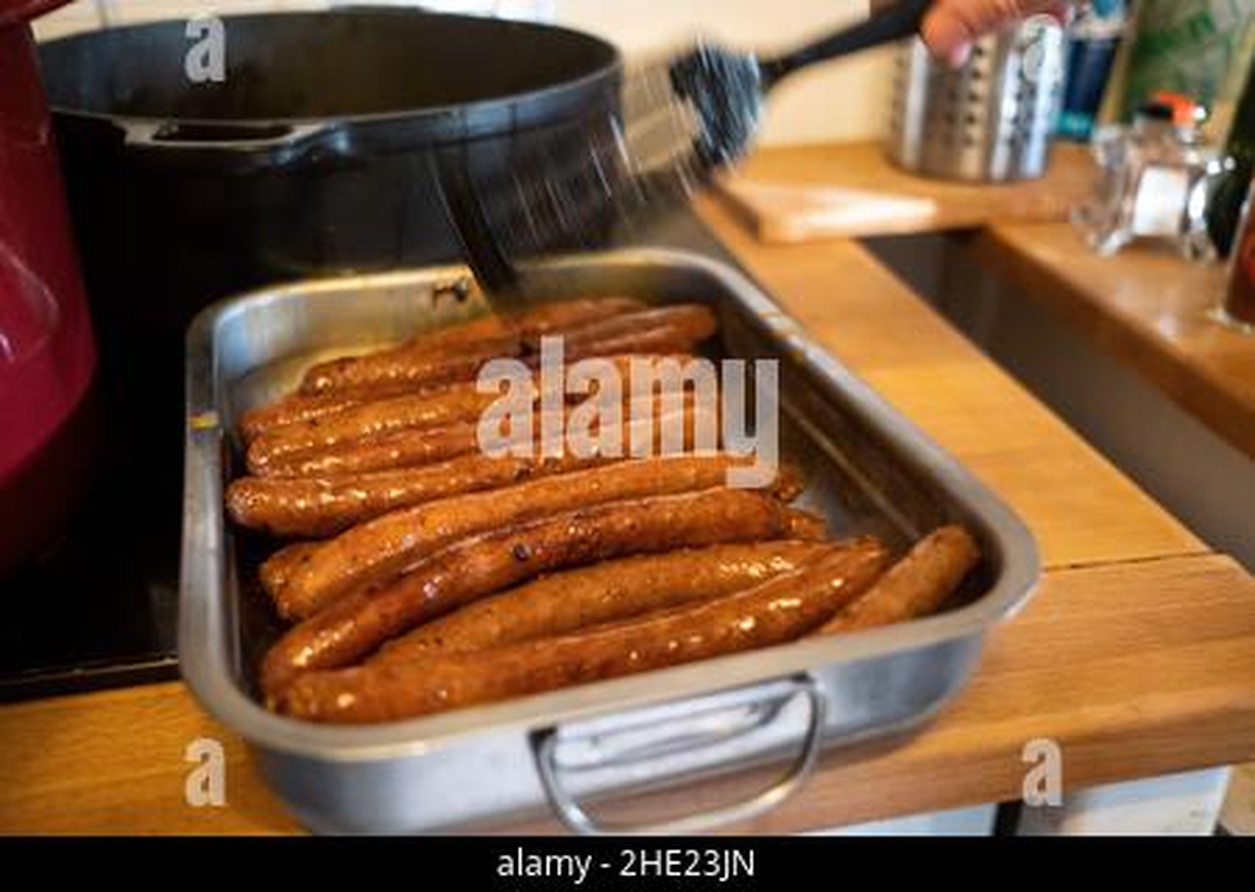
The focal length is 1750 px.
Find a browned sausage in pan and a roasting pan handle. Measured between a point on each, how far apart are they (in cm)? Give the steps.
Browned sausage in pan: pixel (584, 648), depth ≈ 60.0 cm
Roasting pan handle: pixel (701, 818), depth ≈ 57.8 cm
Difference in the image plane ≈ 6.6 cm
Depth difference = 60.0 − 57.8 = 2.2 cm
Total distance = √(difference in the image plane² + depth difference²) = √(6.6² + 2.2²) = 7.0 cm
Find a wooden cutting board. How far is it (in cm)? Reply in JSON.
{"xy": [885, 193], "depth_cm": 107.0}
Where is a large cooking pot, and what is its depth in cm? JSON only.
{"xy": [294, 143], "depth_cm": 71.2}
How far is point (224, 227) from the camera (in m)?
0.75
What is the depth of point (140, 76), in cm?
86.4
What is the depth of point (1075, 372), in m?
1.09
